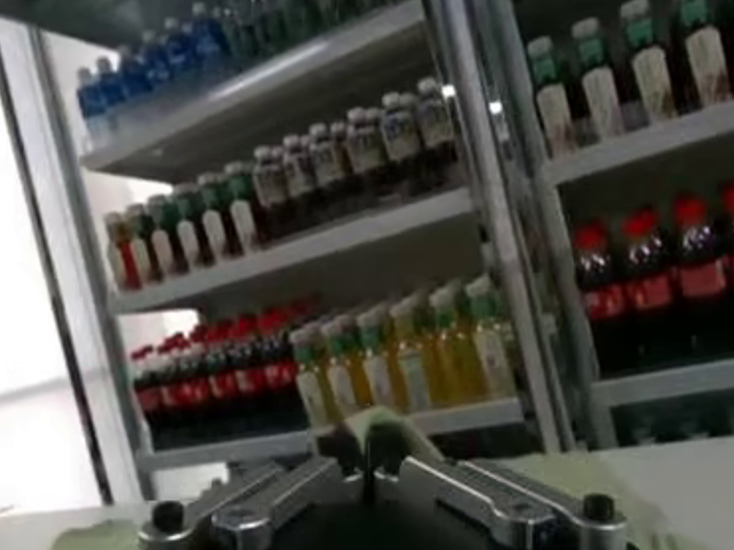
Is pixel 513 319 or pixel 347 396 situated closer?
pixel 513 319

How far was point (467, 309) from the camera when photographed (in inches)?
45.09

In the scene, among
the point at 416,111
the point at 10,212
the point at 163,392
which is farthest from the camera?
the point at 10,212

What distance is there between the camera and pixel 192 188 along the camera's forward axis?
1382 mm

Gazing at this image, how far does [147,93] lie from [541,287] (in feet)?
3.180

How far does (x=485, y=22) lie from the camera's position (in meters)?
1.036

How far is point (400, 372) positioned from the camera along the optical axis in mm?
1170

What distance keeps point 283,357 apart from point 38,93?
1.620m

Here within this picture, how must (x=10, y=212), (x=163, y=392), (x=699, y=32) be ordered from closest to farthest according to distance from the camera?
(x=699, y=32)
(x=163, y=392)
(x=10, y=212)

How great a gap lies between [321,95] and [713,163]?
0.790 meters

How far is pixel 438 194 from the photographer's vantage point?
3.682ft

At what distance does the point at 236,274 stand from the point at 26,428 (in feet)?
5.854

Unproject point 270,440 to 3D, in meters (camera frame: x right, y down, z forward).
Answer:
(-0.189, 0.320, 1.254)

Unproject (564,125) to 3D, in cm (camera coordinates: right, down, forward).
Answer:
(30.9, -23.3, 104.9)

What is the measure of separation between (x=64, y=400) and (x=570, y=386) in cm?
210.3

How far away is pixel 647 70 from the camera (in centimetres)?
99.8

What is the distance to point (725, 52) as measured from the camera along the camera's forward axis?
97.6cm

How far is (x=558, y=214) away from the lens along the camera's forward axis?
1.064 m

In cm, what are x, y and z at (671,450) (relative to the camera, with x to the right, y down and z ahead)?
(22.2, 12.8, 48.0)

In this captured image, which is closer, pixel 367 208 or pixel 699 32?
pixel 699 32

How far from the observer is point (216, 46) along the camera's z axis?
1.350 m

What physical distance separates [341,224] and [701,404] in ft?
2.274

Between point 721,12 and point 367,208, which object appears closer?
point 721,12
